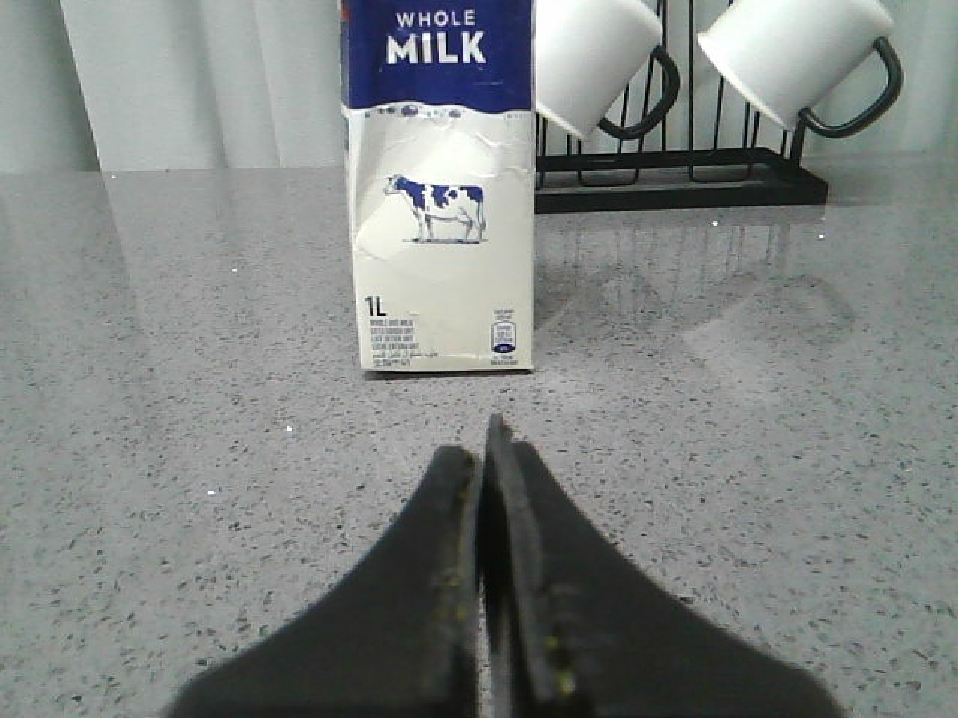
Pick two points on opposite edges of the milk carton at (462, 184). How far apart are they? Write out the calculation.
Physical size: about 7.1 cm
Endpoints: (347, 186), (532, 184)
Apparent size = sqrt((532 - 347)^2 + (186 - 184)^2) = 185 px
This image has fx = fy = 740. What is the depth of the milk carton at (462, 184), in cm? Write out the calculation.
Depth = focal length * physical size / apparent size = 740 * 7.1 / 185 = 28.4 cm
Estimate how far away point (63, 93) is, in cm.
68.6
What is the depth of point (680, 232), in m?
0.489
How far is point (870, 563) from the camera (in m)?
0.214
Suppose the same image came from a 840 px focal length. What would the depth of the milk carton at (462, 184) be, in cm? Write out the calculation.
Depth = focal length * physical size / apparent size = 840 * 7.1 / 185 = 32.2 cm
